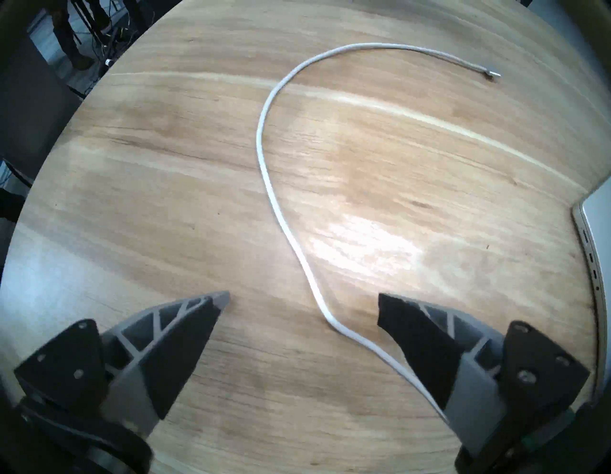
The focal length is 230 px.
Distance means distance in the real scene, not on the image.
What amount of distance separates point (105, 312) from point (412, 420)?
0.195 m

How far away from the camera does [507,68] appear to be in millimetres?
187

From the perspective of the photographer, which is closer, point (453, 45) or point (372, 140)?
point (372, 140)

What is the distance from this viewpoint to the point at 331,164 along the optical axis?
15.3cm

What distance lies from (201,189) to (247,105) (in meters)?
0.073

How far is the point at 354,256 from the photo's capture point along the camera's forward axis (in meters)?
0.137

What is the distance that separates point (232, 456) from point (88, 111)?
291 millimetres

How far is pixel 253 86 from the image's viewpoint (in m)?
0.171

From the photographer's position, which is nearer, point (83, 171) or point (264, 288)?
point (264, 288)

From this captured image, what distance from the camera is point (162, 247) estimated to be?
0.138 metres

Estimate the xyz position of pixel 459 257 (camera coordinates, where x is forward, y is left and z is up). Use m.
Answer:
(0.136, -0.098, -0.016)

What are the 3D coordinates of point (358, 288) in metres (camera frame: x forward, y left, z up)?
(0.132, -0.032, -0.032)

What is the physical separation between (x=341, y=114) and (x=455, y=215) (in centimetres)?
10.5

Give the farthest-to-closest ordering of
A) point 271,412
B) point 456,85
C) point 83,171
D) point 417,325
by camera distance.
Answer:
point 456,85 > point 83,171 > point 271,412 > point 417,325

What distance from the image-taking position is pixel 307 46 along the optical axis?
18.3cm

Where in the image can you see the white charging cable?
[261,158]

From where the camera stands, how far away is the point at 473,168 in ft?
0.500

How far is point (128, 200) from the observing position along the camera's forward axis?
14.6 centimetres
